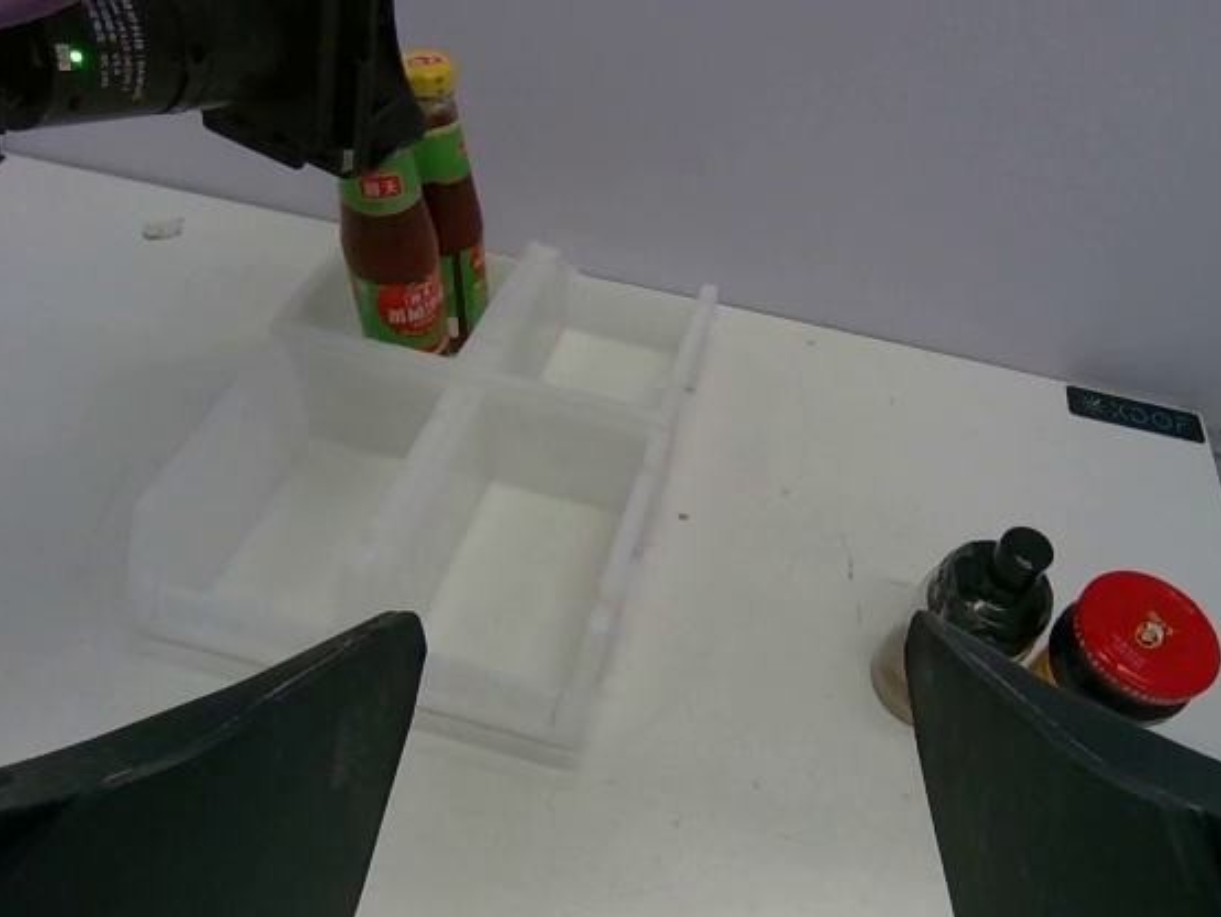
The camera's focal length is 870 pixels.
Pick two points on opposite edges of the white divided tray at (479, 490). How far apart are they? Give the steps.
Physical size ≈ 24.2 cm
Opposite edges: (214, 409), (642, 529)
Apparent size = √((642 − 214)² + (529 − 409)²) = 445 px
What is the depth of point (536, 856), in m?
0.424
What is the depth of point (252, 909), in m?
0.096
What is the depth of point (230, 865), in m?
0.091
